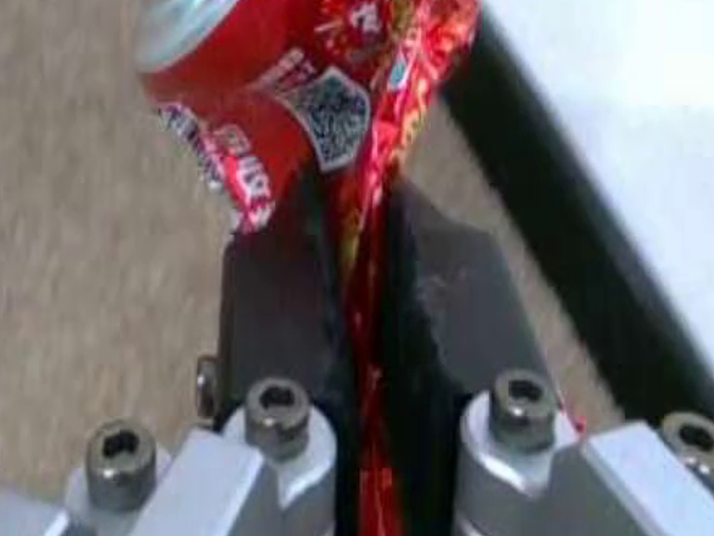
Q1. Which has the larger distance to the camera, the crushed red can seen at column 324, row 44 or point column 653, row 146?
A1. point column 653, row 146

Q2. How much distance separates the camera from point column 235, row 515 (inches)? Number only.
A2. 2.9

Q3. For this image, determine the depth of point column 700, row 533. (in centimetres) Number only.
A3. 7.4

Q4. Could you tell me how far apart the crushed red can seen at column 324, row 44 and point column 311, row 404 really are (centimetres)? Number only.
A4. 4.6

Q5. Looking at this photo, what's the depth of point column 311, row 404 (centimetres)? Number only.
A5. 9.5

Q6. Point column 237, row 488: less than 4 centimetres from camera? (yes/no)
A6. no

